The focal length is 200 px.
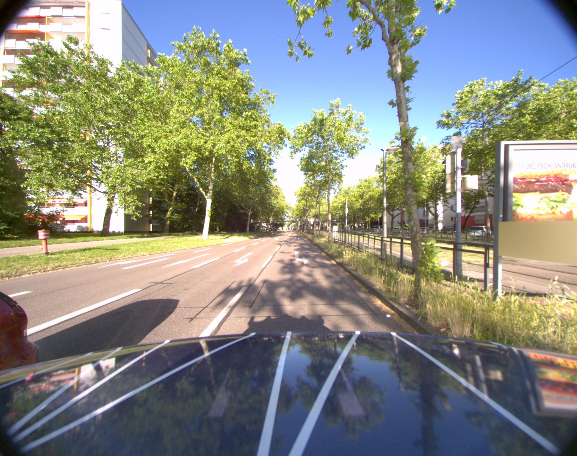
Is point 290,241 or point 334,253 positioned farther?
point 290,241

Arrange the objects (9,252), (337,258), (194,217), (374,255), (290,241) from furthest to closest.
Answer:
(194,217), (290,241), (9,252), (337,258), (374,255)

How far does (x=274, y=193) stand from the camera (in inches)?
1516

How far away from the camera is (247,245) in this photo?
21.3 metres

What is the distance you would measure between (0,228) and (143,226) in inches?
1144

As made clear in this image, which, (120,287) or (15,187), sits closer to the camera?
(120,287)

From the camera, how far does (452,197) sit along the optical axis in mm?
5700

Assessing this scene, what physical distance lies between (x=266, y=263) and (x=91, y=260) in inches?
351

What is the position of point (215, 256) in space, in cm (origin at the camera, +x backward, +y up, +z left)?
(-1314, -169, 479)

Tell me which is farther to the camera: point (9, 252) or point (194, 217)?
point (194, 217)

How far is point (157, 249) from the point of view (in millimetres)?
14854

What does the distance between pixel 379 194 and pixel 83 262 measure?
39.9m

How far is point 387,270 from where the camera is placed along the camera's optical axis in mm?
6747

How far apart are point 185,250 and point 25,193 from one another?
11321 mm

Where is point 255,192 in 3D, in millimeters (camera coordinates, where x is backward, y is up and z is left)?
(-41765, 7717, 7087)

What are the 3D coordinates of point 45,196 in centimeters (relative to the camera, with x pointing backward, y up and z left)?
(-1496, 251, 1803)

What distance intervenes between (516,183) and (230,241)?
2420 centimetres

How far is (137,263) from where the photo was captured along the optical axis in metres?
10.8

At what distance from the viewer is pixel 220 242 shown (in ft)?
73.5

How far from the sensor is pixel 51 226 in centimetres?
1746

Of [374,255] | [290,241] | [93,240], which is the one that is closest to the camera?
[374,255]

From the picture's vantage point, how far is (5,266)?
26.3ft

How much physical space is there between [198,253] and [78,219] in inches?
1461
